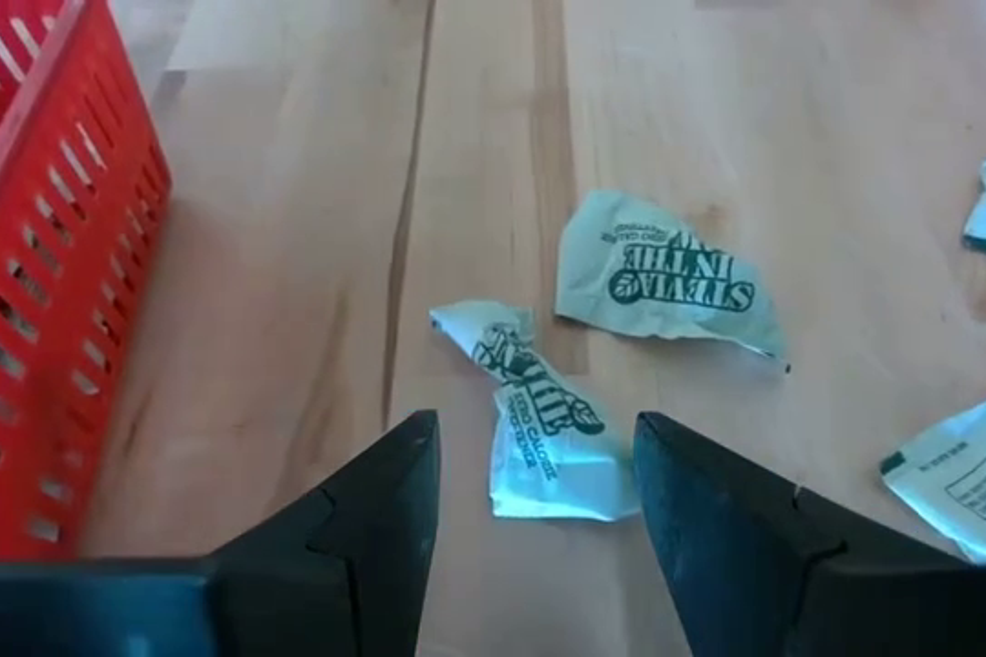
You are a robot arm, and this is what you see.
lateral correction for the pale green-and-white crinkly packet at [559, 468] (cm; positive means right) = 0.3
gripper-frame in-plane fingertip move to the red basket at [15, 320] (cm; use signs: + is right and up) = -8.7, 2.5
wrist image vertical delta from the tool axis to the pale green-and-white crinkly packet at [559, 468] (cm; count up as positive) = -0.4
